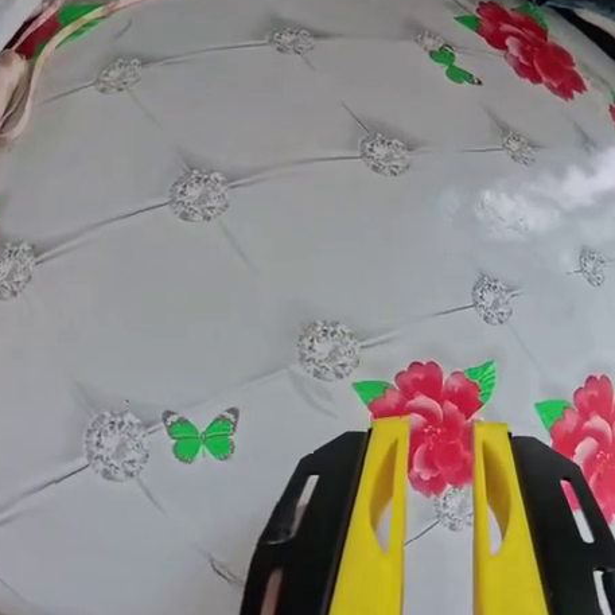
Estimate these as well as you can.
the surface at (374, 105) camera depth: 10 in.
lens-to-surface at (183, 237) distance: 8 in.
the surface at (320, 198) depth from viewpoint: 9 in.
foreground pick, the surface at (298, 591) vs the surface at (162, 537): The surface at (298, 591).
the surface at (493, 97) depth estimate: 11 in.
